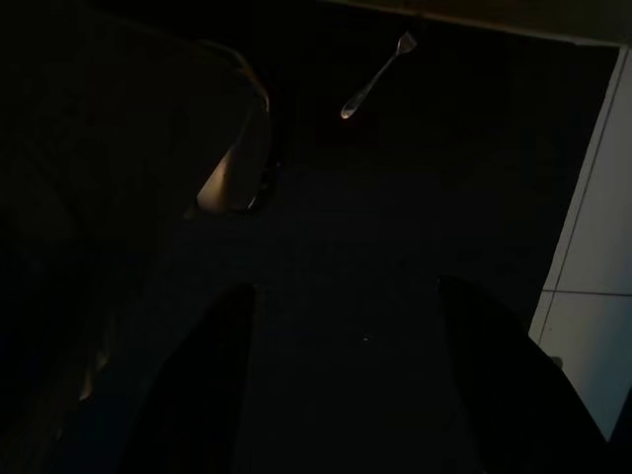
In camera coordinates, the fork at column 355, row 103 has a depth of 595 millimeters.
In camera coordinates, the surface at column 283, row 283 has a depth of 657 millimeters.
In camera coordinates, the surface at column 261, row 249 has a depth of 641 millimeters.
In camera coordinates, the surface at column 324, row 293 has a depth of 668 millimeters.
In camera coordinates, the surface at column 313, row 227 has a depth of 642 millimeters.
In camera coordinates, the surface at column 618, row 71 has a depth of 601 millimeters.
